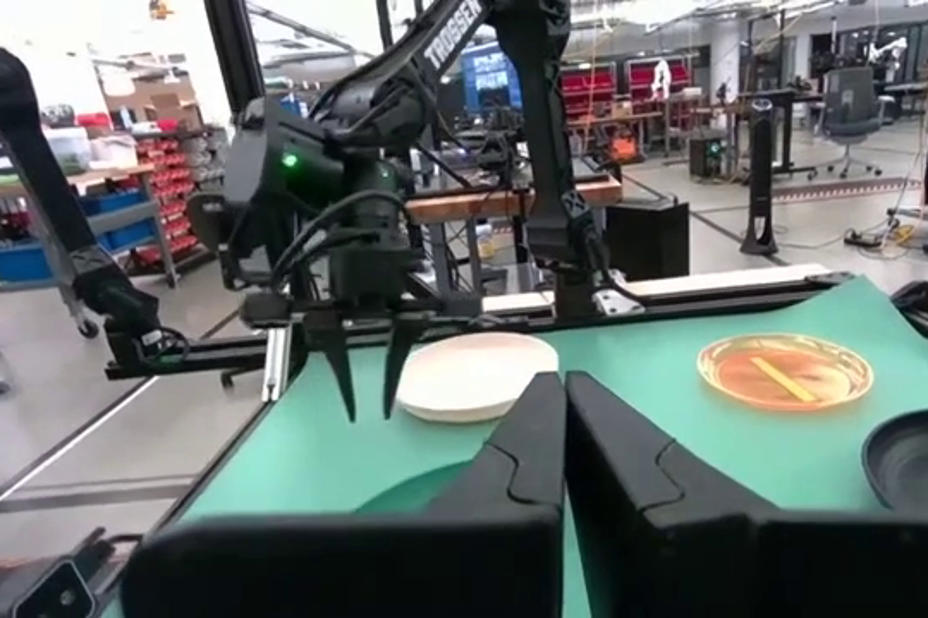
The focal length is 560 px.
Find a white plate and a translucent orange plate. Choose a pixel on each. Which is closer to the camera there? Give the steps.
White plate: pixel (466, 378), depth ≈ 61.8 cm
Translucent orange plate: pixel (782, 371), depth ≈ 55.8 cm
Depths: 55.8 < 61.8
Closer: translucent orange plate
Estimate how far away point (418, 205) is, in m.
2.100
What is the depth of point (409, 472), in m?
0.474
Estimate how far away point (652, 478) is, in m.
0.065
